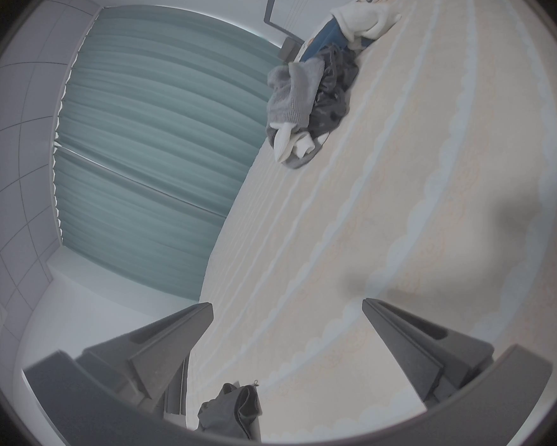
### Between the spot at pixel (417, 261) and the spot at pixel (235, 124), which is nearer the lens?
spot at pixel (417, 261)

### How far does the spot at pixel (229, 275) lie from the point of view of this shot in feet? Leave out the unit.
1.7

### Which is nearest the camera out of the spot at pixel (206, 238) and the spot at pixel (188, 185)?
spot at pixel (188, 185)

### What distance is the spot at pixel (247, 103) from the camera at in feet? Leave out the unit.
4.0

